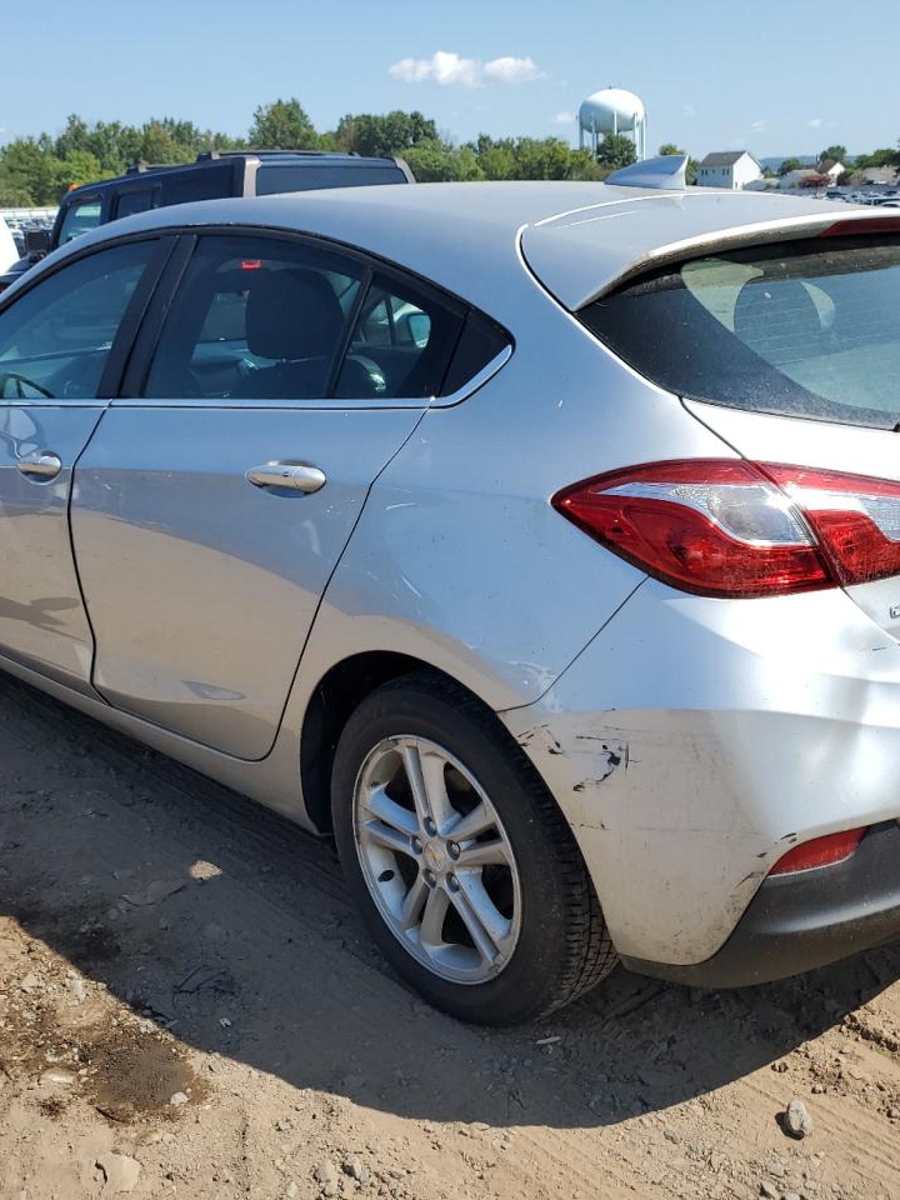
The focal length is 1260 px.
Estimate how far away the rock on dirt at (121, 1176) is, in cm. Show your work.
Endpoints: (96, 1168), (141, 1168)
Physical size ~ 8.5 cm
Size in the image = 141 - 96 = 45 px
Depth = focal length * physical size / size in the image = 1260 * 8.5 / 45 = 238.0 cm
